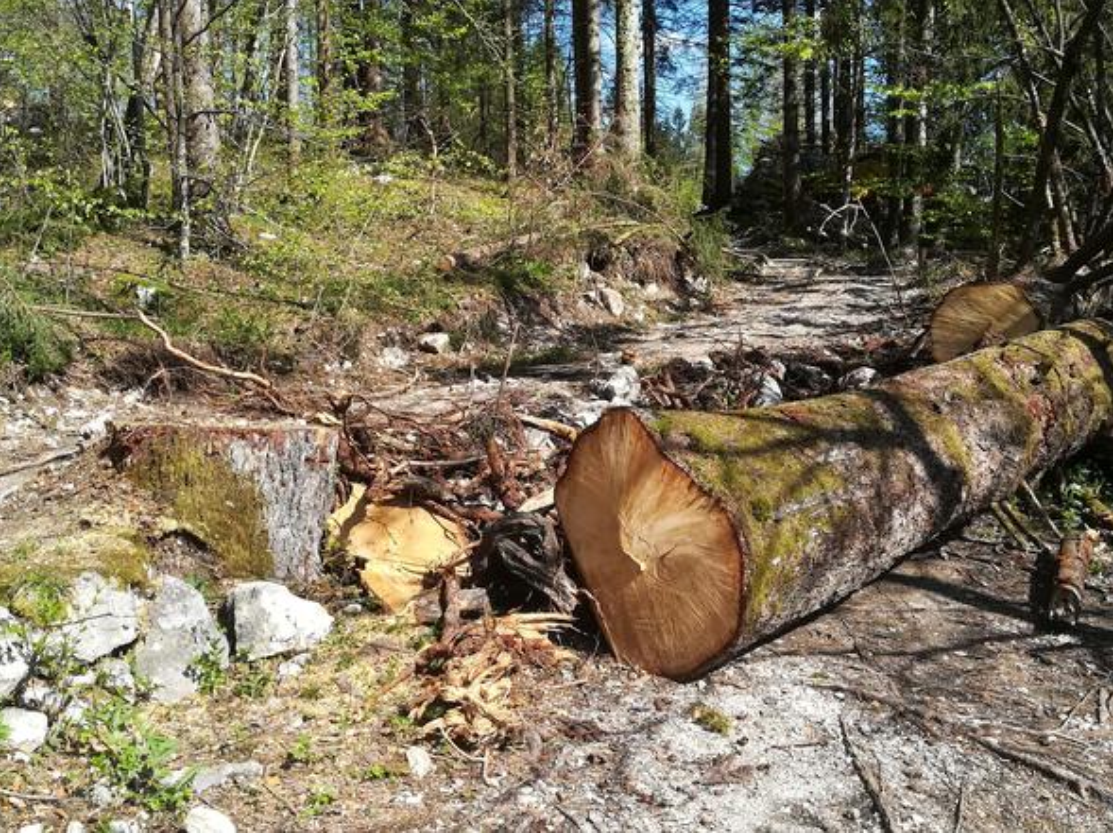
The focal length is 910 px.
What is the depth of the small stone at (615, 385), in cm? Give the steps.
Edge pixels: (594, 385), (641, 385)
Physical size ≈ 30.2 cm
Size in pixels = 641 - 594 = 47 px
Depth = focal length · physical size / size in pixels = 910 · 30.2 / 47 = 584.7 cm
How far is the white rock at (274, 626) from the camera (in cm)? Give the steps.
Edge pixels: (229, 619), (334, 619)
Physical size ≈ 36.0 cm
Size in pixels = 334 - 229 = 105 px
Depth = focal length · physical size / size in pixels = 910 · 36.0 / 105 = 312.0 cm
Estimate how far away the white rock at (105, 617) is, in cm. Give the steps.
Edge pixels: (93, 572), (93, 662)
Physical size ≈ 28.7 cm
Size in pixels = 662 - 572 = 90 px
Depth = focal length · physical size / size in pixels = 910 · 28.7 / 90 = 290.2 cm
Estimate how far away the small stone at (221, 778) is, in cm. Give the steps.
Edge pixels: (188, 785), (264, 766)
Physical size ≈ 21.3 cm
Size in pixels = √((264 - 188)² + (785 - 766)²) = 78 px
Depth = focal length · physical size / size in pixels = 910 · 21.3 / 78 = 248.5 cm
